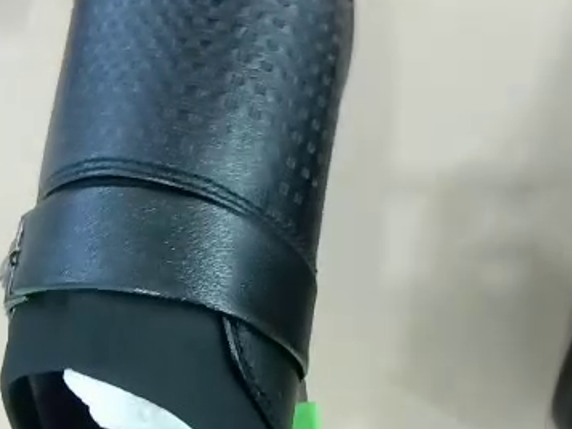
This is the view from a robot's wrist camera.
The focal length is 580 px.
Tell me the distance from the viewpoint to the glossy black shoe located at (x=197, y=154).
Roughly 11.1 centimeters.

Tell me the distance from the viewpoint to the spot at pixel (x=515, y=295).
Roughly 30.5 centimeters.

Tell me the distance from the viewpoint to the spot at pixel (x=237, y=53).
Roughly 11.9 centimeters.

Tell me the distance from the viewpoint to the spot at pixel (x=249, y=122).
Roughly 11.7 centimeters.

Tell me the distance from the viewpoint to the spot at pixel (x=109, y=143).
Roughly 11.0 centimeters.

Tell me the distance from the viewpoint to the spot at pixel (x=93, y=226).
Roughly 10.5 centimeters.

